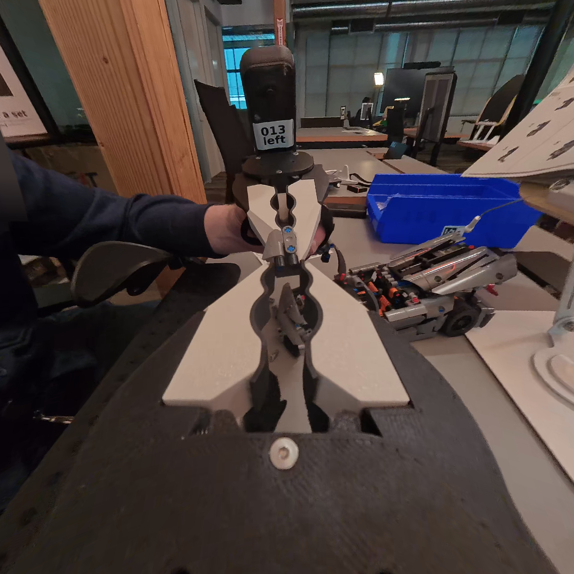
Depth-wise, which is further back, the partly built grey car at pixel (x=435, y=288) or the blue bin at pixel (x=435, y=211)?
The blue bin.

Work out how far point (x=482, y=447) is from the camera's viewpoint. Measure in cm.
5.4 centimetres.

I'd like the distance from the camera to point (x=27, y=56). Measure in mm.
About 2298 millimetres.

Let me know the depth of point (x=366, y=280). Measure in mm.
It's roughly 371 millimetres from the lens.

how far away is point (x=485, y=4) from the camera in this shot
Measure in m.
About 4.250 metres.

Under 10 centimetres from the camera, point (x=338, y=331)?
yes

